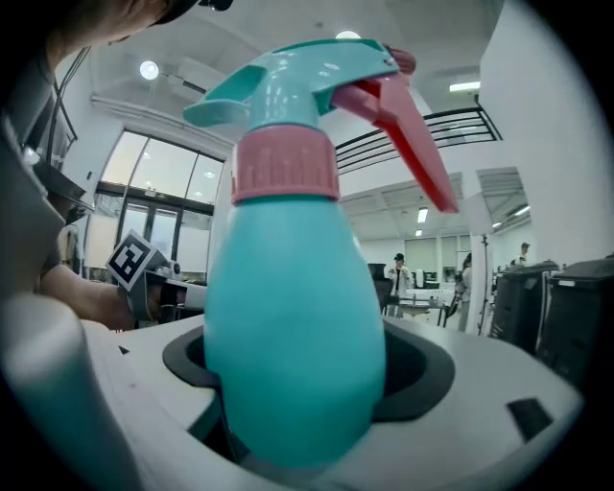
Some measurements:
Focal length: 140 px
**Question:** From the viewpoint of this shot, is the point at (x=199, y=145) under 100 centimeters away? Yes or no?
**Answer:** No.

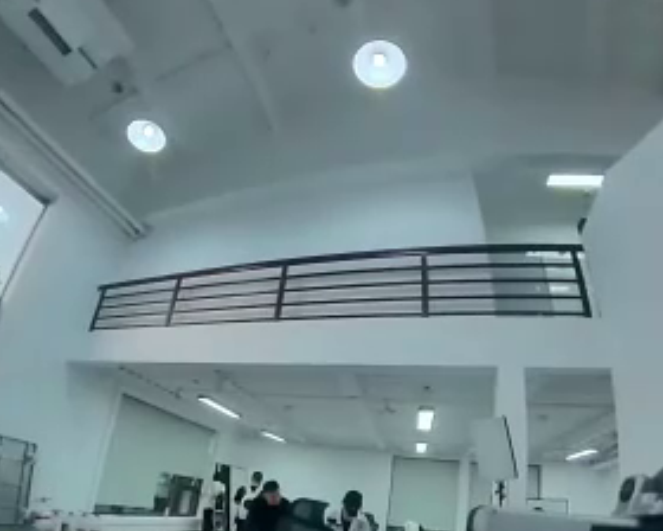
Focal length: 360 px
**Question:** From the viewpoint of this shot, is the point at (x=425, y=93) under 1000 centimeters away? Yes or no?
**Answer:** Yes.

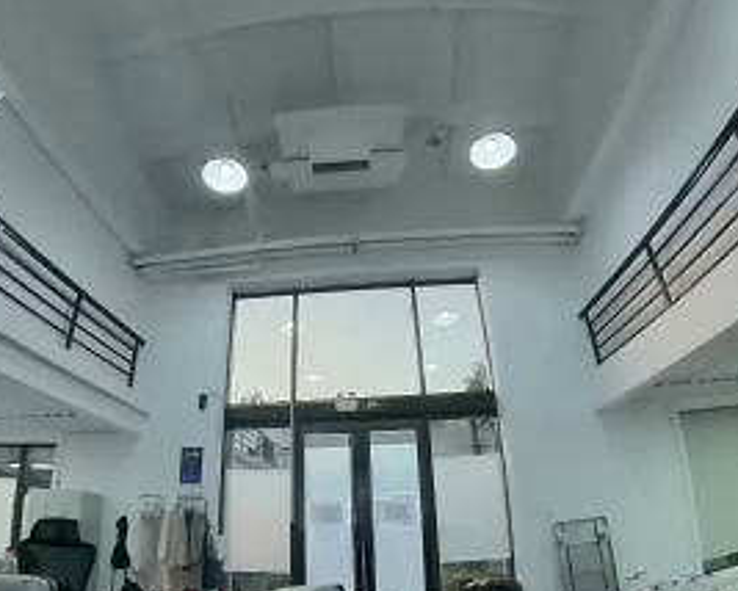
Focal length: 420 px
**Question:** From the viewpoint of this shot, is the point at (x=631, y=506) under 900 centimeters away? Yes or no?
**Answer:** Yes.

